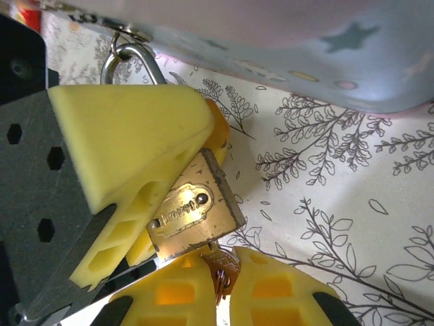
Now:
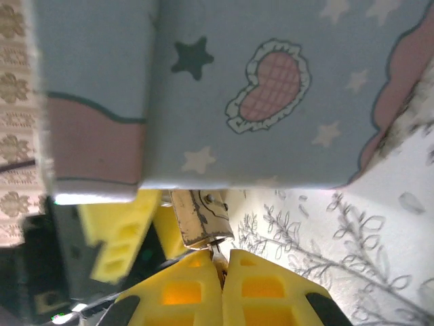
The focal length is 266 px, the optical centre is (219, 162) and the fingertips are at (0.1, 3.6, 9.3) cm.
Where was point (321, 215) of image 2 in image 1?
[286, 219]
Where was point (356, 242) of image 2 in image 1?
[324, 242]
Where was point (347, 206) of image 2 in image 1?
[315, 210]
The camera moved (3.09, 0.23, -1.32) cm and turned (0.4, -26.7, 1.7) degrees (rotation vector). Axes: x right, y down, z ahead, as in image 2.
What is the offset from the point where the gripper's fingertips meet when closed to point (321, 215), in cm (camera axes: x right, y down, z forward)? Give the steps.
Match in image 1: (286, 219)
Lens distortion: small
Without the rotation = (286, 219) rotated by (-0.4, 26.7, -1.7) degrees = (452, 233)
Shift in x = 452 - 321 = 131 px
Pixels from centre = 452 - 219 = 233 px
Depth = (focal length * move right - pixels from centre * move ahead) / shift = (266 * 3.09 - 233 * (-1.32)) / 131 = (821.94 - (-307.56)) / 131 = 1129.5 / 131 = 8.6 cm
Right of the camera = (x - centre x) * depth / focal length = (321 - 219) * 8.6 / 266 = 3.3 cm
Down from the camera = (y - centre y) * depth / focal length = (215 - 162) * 8.6 / 266 = 1.7 cm
Offset = (right, down, depth) - fingertips = (3.3, 1.7, 8.6) - (0.1, 3.6, 9.3) = (3.2, -1.9, -0.7) cm
Is that point where the fingertips would close? no
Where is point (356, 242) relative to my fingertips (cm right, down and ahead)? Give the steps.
Match in image 1: (324, 242)
Lens distortion: small
Without the rotation = (324, 242) rotated by (-0.4, 26.7, -1.7) degrees = (522, 270)
Shift in x = 522 - 356 = 166 px
Pixels from centre = 522 - 219 = 303 px
Depth = (focal length * move right - pixels from centre * move ahead) / shift = (266 * 3.09 - 303 * (-1.32)) / 166 = (821.94 - (-399.96)) / 166 = 1221.9 / 166 = 7.4 cm
Right of the camera = (x - centre x) * depth / focal length = (356 - 219) * 7.4 / 266 = 3.8 cm
Down from the camera = (y - centre y) * depth / focal length = (242 - 162) * 7.4 / 266 = 2.2 cm
Offset = (right, down, depth) - fingertips = (3.8, 2.2, 7.4) - (0.1, 3.6, 9.3) = (3.7, -1.4, -1.9) cm
Is that point where the fingertips would close? no
